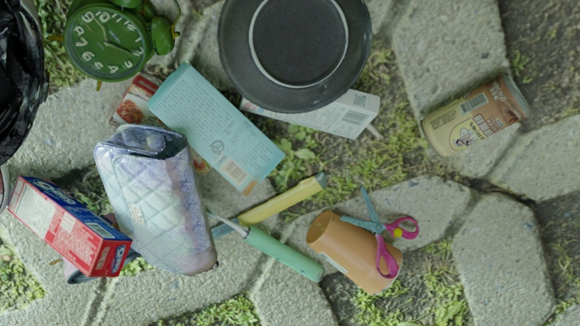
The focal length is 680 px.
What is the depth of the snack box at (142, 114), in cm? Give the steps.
Opposite edges: (112, 114), (210, 169)
Real size parallel to the image plane ≈ 15.0 cm
Apparent size = sqrt((210 - 112)^2 + (169 - 114)^2) = 112 px
Distance = focal length * real size / apparent size = 680 * 15.0 / 112 = 91.1 cm
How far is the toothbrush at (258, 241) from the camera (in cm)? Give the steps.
Opposite edges: (206, 209), (322, 276)
Real size parallel to the image plane ≈ 19.5 cm
Apparent size = sqrt((322 - 206)^2 + (276 - 209)^2) = 134 px
Distance = focal length * real size / apparent size = 680 * 19.5 / 134 = 99.0 cm
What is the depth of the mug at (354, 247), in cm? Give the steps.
Opposite edges: (307, 230), (394, 281)
Real size parallel to the image plane ≈ 14.3 cm
Apparent size = sqrt((394 - 307)^2 + (281 - 230)^2) = 101 px
Distance = focal length * real size / apparent size = 680 * 14.3 / 101 = 96.3 cm
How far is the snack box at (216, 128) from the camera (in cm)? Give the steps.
Opposite edges: (163, 81), (266, 177)
Real size parallel to the image plane ≈ 17.7 cm
Apparent size = sqrt((266 - 163)^2 + (177 - 81)^2) = 141 px
Distance = focal length * real size / apparent size = 680 * 17.7 / 141 = 85.4 cm
